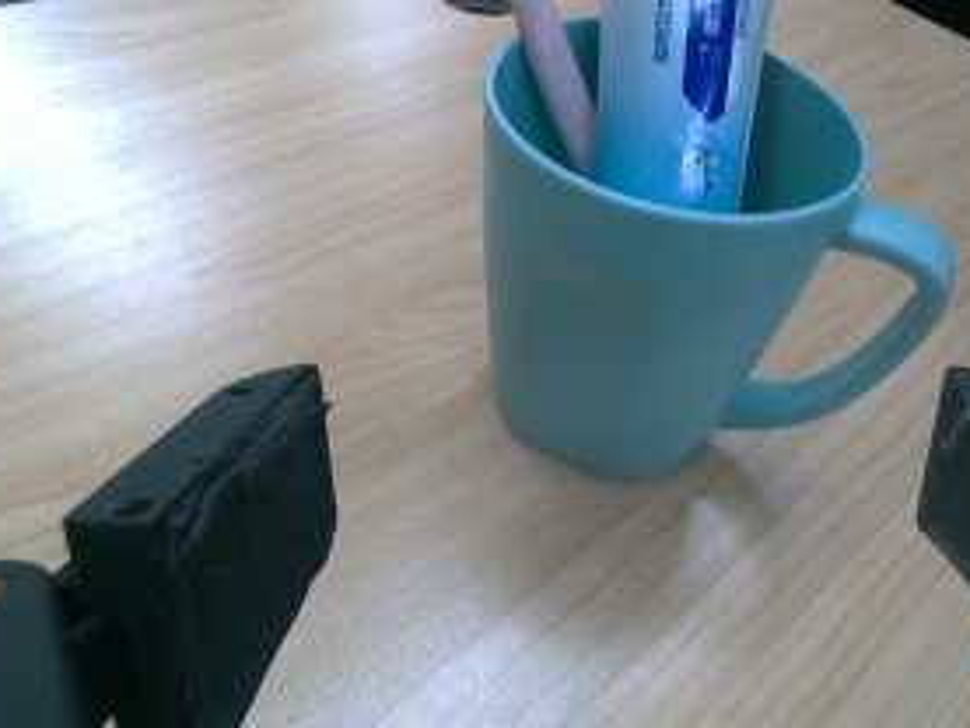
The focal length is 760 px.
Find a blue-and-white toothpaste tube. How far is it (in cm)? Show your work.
Pixel: (681, 43)
Opposite edges: (601, 98), (755, 107)
Apparent size = √((755 − 601)² + (107 − 98)²) = 154 px
Physical size ≈ 3.5 cm
Depth = focal length × physical size ÷ apparent size = 760 × 3.5 ÷ 154 = 17.3 cm
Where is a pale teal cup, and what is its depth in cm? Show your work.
Pixel: (646, 288)
Opposite edges: (485, 262), (954, 262)
Apparent size = 954 − 485 = 469 px
Physical size ≈ 10.7 cm
Depth = focal length × physical size ÷ apparent size = 760 × 10.7 ÷ 469 = 17.3 cm
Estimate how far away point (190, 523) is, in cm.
6.8
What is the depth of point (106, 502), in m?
0.067
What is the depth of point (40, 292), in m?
0.239
